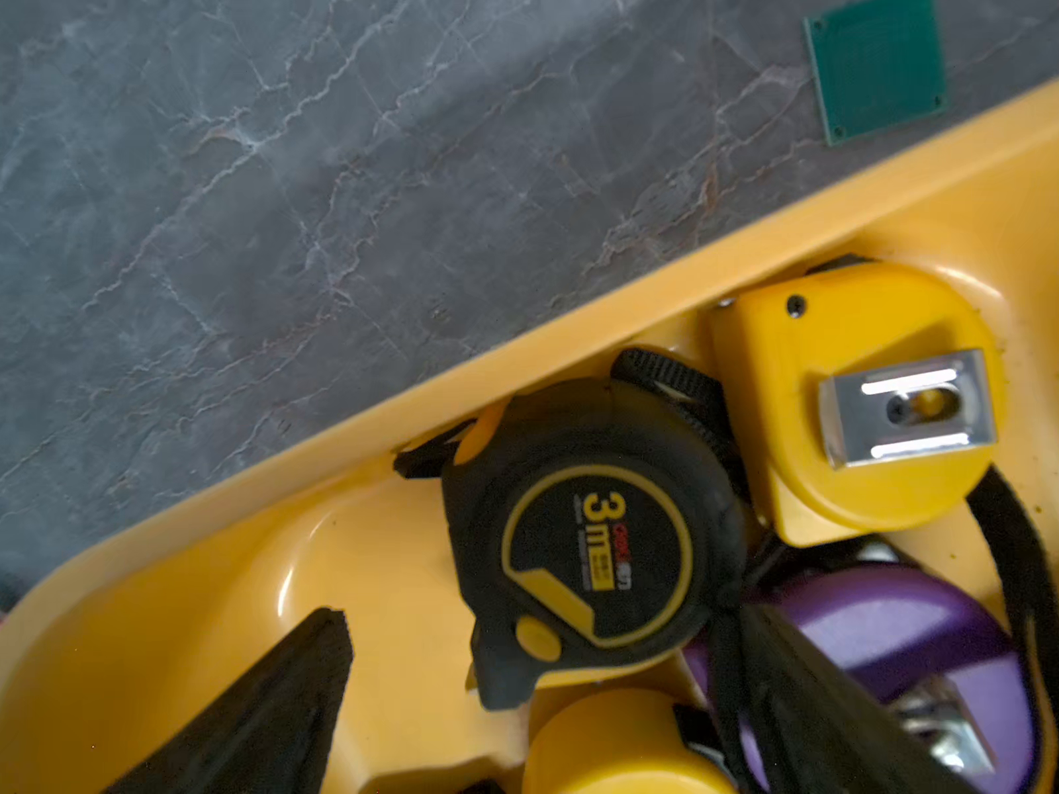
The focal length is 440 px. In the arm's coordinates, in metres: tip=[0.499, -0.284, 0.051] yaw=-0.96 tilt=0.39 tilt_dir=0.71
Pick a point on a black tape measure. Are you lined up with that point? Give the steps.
Black tape measure: pixel (596, 525)
Spot straight below the gripper: (532, 631)
Gap right in the image ≈ 0.014 m
Gap up in the image ≈ 0.024 m
Image right, in the arm's axes = (cos(yaw), sin(yaw)) = (cos(-0.96), sin(-0.96)) = (0.574, -0.819)
Image up, in the arm's axes = (-sin(yaw), cos(yaw)) = (0.819, 0.574)
Move = gap right × image right + gap up × image up = 0.014 × (0.574, -0.819) + 0.024 × (0.819, 0.574) = (0.028, 0.002) m
Target = tip + move = (0.499, -0.284) + (0.028, 0.002) = (0.527, -0.282) m
Length of the move = √(0.028² + 0.002²) = 0.028 m
Lined up (within 0.02 m)? 0.028 ≥ 0.02, so no
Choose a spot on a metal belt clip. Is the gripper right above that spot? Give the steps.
Metal belt clip: pixel (913, 409)
Spot straight below the gripper: (532, 631)
Gap right in the image ≈ 0.082 m
Gap up in the image ≈ 0.046 m
Image right, in the arm's axes = (cos(yaw), sin(yaw)) = (cos(-0.96), sin(-0.96)) = (0.574, -0.819)
Image up, in the arm's axes = (-sin(yaw), cos(yaw)) = (0.819, 0.574)
Move = gap right × image right + gap up × image up = 0.082 × (0.574, -0.819) + 0.046 × (0.819, 0.574) = (0.085, -0.041) m
Target = tip + move = (0.499, -0.284) + (0.085, -0.041) = (0.584, -0.325) m
Length of the move = √(0.085² + (-0.041)²) = 0.094 m
Lined up (within 0.02 m)? 0.094 ≥ 0.02, so no
